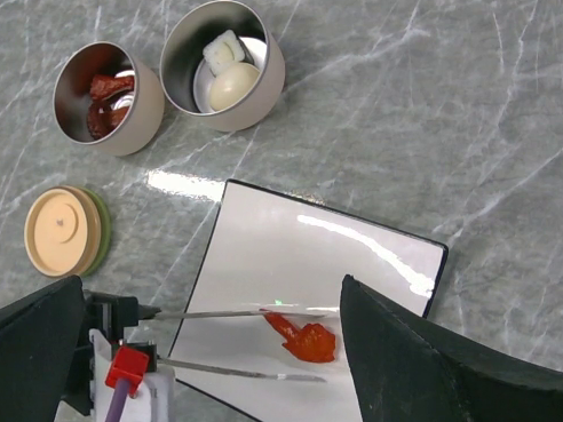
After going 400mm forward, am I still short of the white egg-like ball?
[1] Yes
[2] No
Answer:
2
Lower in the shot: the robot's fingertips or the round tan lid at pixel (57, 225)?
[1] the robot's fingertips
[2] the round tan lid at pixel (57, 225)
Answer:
1
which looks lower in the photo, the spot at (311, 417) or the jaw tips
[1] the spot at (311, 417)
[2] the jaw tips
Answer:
1
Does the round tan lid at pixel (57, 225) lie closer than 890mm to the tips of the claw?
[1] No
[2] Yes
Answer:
2
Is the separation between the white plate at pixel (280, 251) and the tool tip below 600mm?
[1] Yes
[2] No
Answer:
1
